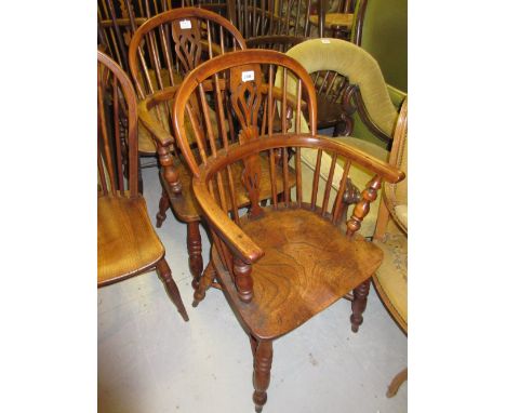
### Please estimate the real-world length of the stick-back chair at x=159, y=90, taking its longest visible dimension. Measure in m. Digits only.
0.96

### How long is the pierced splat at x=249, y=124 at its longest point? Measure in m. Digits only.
0.42

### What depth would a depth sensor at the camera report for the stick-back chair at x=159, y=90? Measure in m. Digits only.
1.51

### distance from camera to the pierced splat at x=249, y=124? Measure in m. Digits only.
1.16

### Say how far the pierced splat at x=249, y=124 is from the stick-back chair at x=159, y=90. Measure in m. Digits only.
0.51

